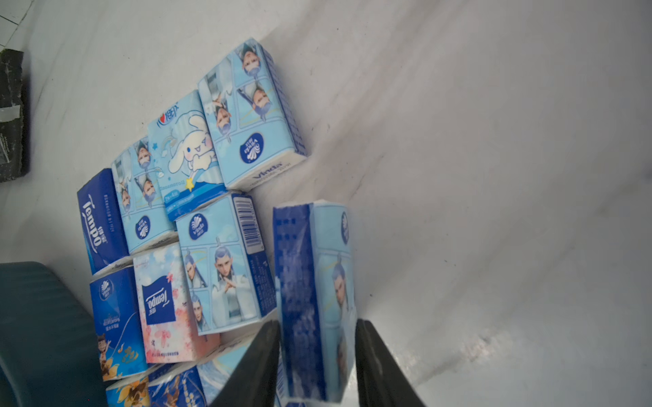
(1) Determine the physical width of the box @ (x=220, y=239). Tell me briefly.
Solution: The physical width of the box @ (x=220, y=239) comes out to 0.053 m.
